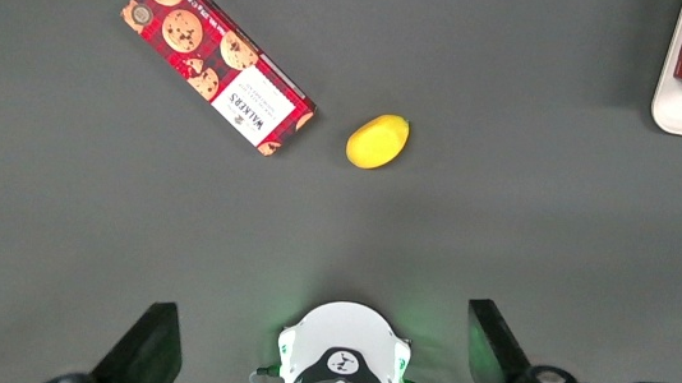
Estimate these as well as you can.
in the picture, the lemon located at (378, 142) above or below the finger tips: above
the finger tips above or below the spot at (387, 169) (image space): below
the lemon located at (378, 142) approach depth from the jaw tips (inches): 17
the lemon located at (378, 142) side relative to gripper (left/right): right
